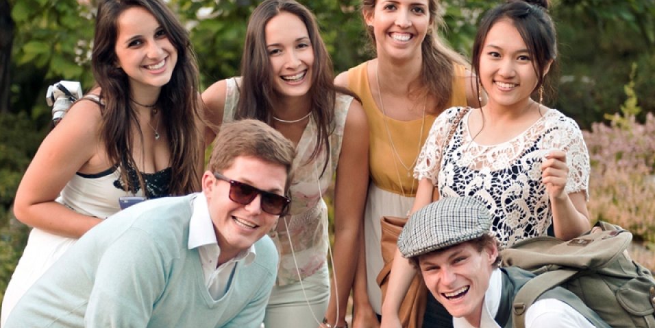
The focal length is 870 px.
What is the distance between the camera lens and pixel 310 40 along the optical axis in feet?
11.7

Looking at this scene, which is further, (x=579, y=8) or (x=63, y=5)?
(x=579, y=8)

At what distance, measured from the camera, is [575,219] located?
9.77ft

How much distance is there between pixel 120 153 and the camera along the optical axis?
10.5 ft

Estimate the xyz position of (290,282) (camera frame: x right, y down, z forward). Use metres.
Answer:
(-0.16, 0.51, 3.70)

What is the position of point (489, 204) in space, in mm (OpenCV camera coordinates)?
(575, 142, 3090)

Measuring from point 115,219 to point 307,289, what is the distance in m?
1.24

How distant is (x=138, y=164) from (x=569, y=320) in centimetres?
166

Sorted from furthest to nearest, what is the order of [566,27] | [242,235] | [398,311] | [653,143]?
1. [566,27]
2. [653,143]
3. [398,311]
4. [242,235]

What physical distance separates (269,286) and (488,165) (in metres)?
0.91

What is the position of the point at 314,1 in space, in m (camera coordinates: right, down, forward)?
(-0.10, -1.30, 6.96)

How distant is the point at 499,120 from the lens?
326 cm

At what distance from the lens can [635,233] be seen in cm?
746

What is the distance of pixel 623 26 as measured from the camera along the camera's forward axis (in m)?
10.8

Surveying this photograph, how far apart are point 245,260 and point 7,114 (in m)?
5.47

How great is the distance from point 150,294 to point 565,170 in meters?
1.41

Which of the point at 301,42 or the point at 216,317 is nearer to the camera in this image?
the point at 216,317

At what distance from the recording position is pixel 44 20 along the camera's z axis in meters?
6.89

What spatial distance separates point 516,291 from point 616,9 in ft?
17.6

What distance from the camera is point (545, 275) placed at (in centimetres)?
275

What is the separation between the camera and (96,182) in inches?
128

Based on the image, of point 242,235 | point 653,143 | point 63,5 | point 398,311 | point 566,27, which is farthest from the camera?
point 566,27

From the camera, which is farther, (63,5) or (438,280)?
(63,5)
